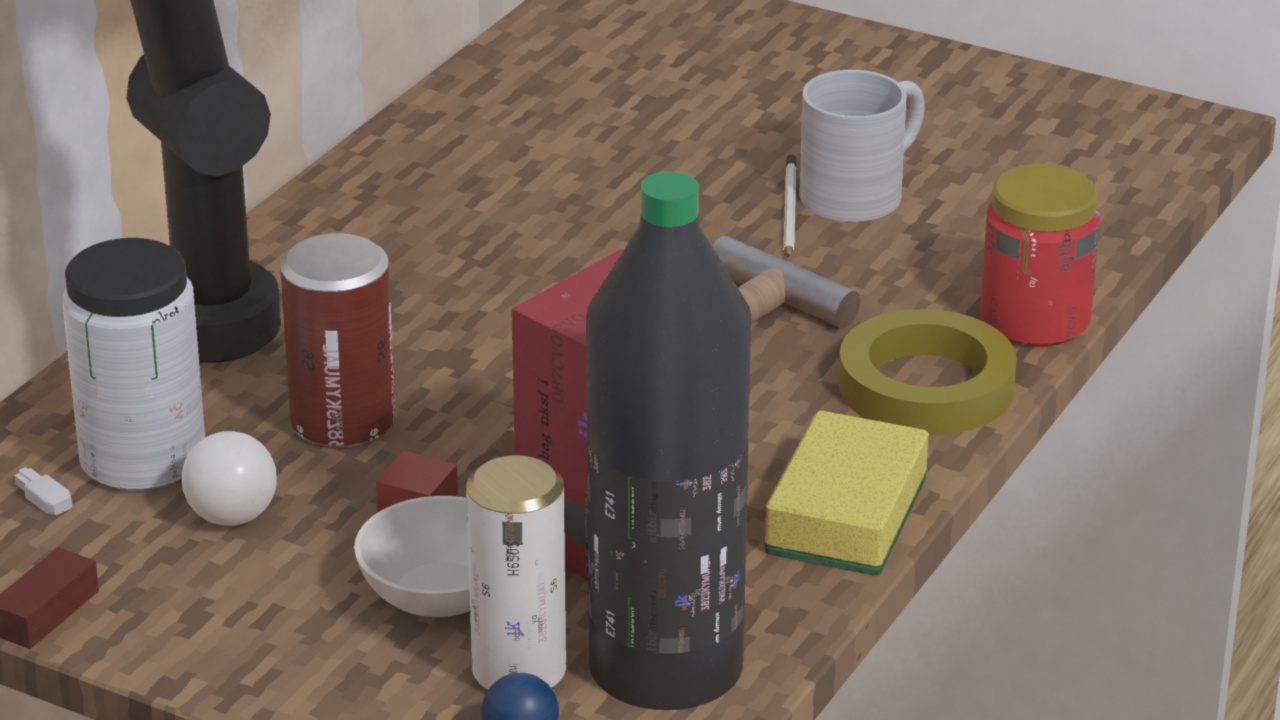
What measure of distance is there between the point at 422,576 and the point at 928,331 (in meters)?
0.404

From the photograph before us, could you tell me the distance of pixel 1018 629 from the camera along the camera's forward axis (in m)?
2.795

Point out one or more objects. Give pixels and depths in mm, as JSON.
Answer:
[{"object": "can", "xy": [338, 340], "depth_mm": 2021}, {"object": "pencil", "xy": [790, 204], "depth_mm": 2316}]

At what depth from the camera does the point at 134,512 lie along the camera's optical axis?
6.591 ft

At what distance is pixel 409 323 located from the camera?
2.194 m

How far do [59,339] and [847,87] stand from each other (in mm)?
589

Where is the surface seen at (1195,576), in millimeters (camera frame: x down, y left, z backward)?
(175, -450, -2677)

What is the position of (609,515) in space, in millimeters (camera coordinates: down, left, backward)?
(84, 17, -1793)

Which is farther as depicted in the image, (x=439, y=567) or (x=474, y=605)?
(x=439, y=567)

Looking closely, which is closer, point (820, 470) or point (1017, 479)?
point (820, 470)

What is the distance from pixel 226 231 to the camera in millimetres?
2122

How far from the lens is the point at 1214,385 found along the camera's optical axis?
8.465ft

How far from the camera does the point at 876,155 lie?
2285 mm

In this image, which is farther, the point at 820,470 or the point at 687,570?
the point at 820,470

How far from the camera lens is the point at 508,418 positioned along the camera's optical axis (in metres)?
2.097

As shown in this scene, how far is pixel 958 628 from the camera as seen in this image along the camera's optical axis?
282.7 cm

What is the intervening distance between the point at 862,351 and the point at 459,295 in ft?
0.939

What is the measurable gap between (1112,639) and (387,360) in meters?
0.917
